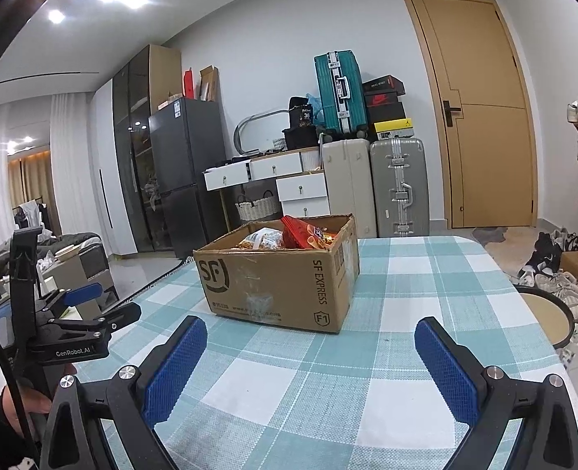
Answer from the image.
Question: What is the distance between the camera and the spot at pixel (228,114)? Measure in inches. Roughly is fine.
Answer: 90

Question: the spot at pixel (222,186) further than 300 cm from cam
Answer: no

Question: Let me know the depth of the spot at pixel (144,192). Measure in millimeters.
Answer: 2422

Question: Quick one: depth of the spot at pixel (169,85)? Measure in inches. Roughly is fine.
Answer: 86

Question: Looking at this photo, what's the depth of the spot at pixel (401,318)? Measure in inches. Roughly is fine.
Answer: 11

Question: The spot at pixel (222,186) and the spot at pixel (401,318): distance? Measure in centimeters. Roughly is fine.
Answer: 182

